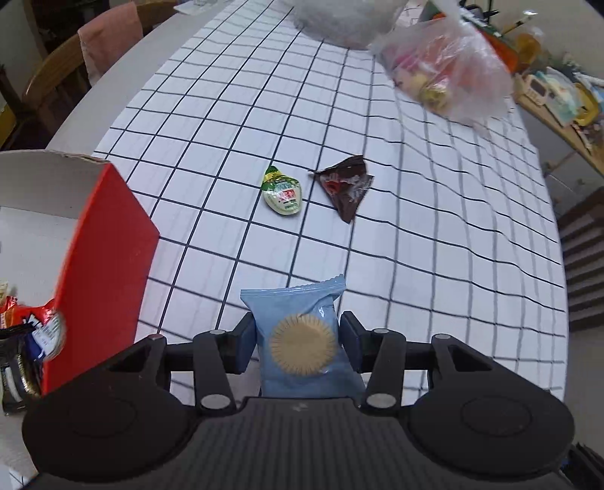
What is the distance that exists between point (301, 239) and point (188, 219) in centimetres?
10.6

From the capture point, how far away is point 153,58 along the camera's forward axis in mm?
332

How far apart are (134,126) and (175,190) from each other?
0.123 meters

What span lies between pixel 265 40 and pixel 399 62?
0.224m

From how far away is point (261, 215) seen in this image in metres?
0.258

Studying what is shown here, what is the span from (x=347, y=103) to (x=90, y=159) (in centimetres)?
31.3

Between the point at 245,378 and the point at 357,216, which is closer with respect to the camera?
the point at 245,378

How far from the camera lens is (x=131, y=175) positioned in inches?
9.99

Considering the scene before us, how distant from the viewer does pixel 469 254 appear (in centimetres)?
27.7

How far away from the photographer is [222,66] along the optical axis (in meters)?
0.337

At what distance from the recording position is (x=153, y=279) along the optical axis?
22.3 cm

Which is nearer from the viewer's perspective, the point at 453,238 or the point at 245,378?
the point at 245,378

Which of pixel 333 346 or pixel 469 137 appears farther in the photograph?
pixel 469 137

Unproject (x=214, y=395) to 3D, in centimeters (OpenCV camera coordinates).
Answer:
(-2.1, 3.6, 6.2)

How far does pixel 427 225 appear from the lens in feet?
0.925

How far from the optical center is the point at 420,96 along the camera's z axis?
1.164ft

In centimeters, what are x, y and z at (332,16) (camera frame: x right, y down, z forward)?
(5.7, -39.8, 35.2)

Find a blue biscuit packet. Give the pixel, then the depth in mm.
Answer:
[302, 339], 136 mm
